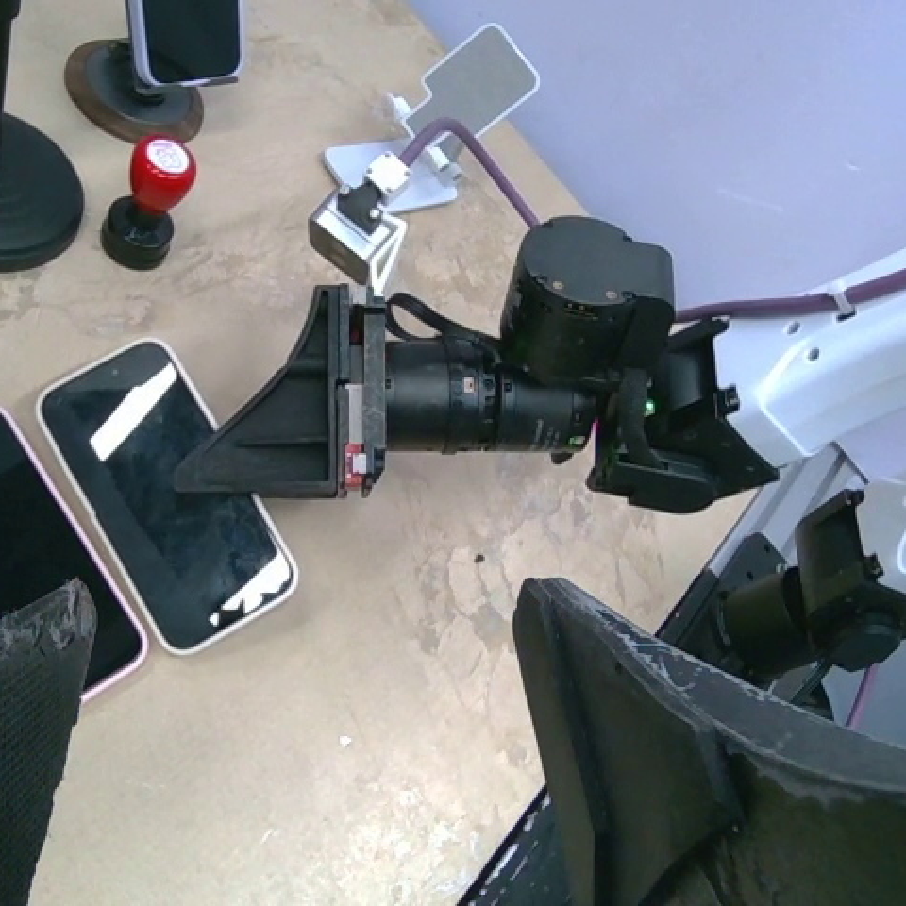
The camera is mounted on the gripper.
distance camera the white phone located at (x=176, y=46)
approximately 48.7 cm
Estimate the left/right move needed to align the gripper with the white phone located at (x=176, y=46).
10.5 cm to the left
